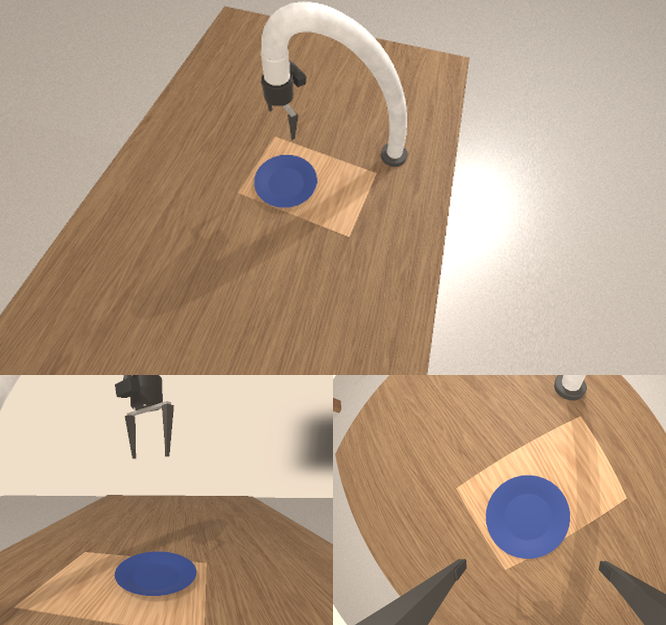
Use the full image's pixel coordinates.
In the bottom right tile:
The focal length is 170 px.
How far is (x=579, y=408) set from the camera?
373 mm

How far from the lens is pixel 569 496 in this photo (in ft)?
1.269

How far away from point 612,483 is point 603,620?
0.443 meters

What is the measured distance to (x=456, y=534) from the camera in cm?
44.6

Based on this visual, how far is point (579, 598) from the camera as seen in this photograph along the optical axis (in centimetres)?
39.1

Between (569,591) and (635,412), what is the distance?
56.5 centimetres

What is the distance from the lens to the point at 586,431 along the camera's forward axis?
371mm

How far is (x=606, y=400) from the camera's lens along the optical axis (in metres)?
0.355

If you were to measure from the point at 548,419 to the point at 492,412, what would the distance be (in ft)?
0.486

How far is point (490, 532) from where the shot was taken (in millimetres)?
405

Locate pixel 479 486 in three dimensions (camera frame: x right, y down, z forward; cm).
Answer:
(-5.0, -3.6, 42.6)

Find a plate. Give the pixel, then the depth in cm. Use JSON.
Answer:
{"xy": [527, 517], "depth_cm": 40.4}

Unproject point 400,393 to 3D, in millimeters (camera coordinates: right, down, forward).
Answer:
(-384, -399, 475)

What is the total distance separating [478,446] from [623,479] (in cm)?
39.3

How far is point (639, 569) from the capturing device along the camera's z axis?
1.158 ft
